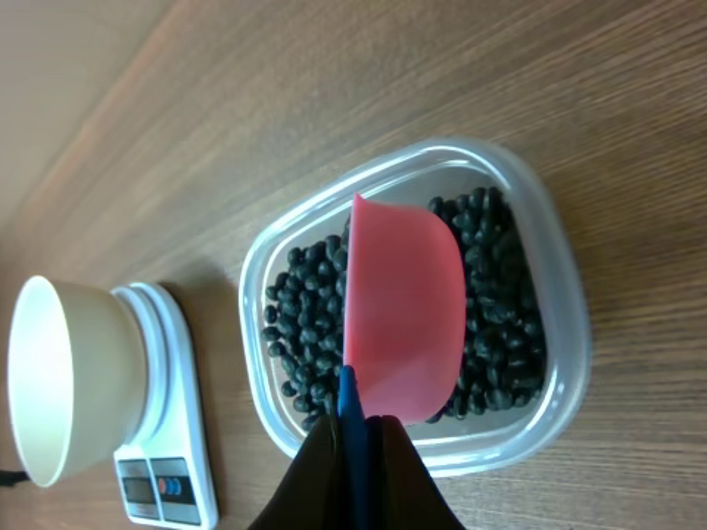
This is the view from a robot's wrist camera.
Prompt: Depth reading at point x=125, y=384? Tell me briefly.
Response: Point x=125, y=384 lies at roughly 36.6 cm from the camera.

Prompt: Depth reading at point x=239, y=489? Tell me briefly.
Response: Point x=239, y=489 lies at roughly 37.1 cm from the camera.

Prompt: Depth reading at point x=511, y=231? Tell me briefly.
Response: Point x=511, y=231 lies at roughly 18.4 cm from the camera.

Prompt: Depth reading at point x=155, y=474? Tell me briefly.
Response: Point x=155, y=474 lies at roughly 41.9 cm from the camera.

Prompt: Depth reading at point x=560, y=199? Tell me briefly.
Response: Point x=560, y=199 lies at roughly 21.0 cm from the camera.

